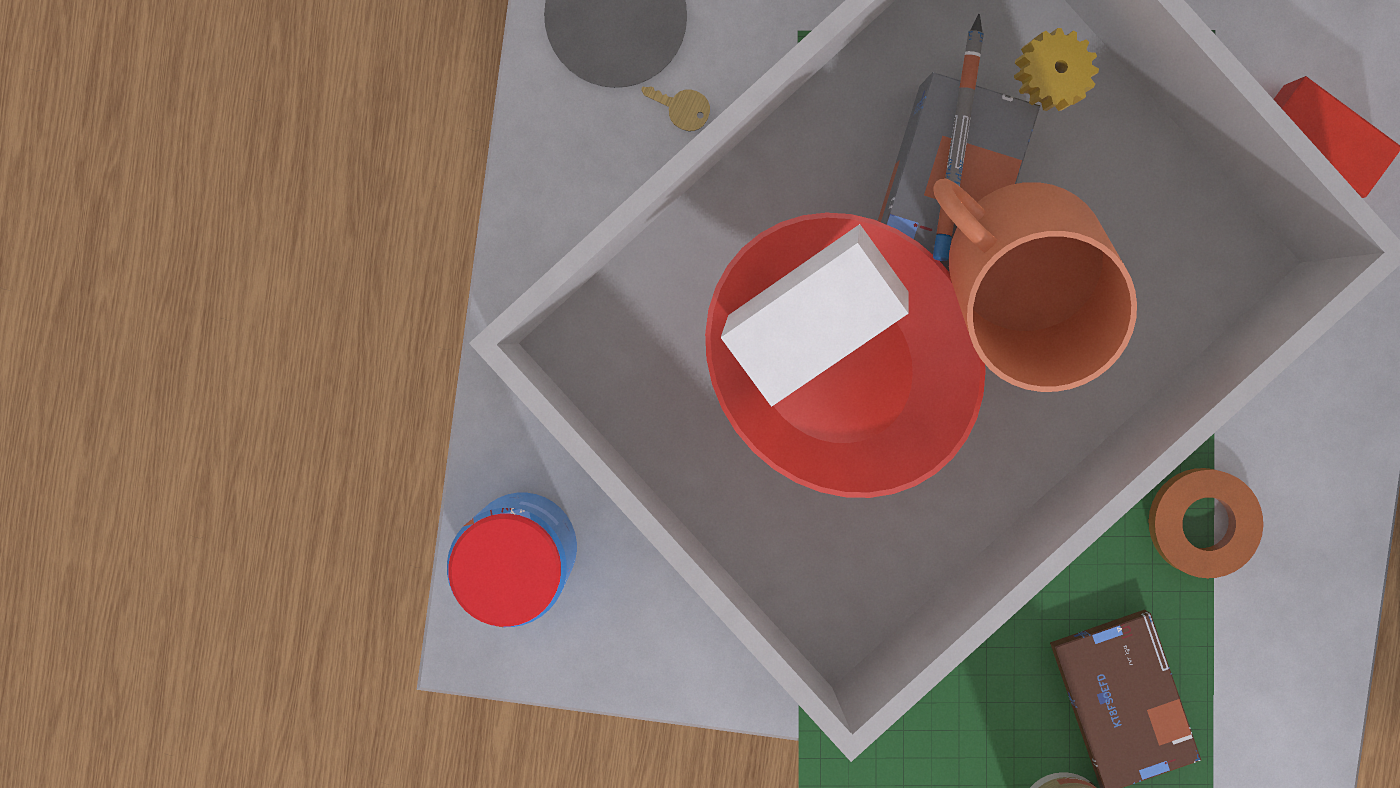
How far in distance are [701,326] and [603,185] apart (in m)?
0.103

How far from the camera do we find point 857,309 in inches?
47.85

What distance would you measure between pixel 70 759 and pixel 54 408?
0.305 meters

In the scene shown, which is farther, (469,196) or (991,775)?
(469,196)

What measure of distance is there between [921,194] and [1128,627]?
0.290 metres

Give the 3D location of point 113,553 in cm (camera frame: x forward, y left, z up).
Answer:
(202.4, 50.8, -13.8)

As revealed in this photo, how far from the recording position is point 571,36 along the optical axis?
139.2 cm

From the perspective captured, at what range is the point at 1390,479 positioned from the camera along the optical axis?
1.407 metres

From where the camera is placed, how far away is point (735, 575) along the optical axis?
1.402 m

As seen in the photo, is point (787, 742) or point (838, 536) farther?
point (787, 742)

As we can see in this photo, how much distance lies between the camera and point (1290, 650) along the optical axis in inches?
55.48

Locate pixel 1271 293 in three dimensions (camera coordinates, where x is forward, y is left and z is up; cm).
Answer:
(138.8, -34.0, 6.0)

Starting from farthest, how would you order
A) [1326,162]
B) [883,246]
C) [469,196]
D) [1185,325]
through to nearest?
[469,196], [1185,325], [883,246], [1326,162]

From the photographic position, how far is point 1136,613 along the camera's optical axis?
4.602 ft

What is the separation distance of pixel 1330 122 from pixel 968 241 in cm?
24.9

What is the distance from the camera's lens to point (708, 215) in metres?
1.397

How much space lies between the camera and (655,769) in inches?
80.00
